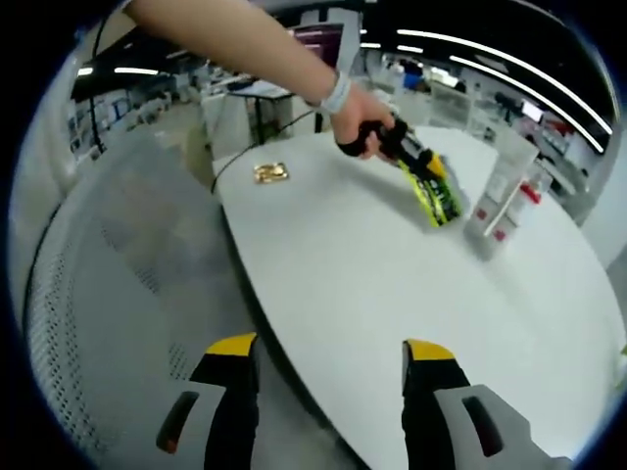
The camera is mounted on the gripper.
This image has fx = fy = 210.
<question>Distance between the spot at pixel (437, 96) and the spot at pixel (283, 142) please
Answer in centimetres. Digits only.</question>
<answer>178.2</answer>
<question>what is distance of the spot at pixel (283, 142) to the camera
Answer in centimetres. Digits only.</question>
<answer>47.1</answer>
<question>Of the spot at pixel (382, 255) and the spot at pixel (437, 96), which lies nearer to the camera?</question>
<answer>spot at pixel (382, 255)</answer>
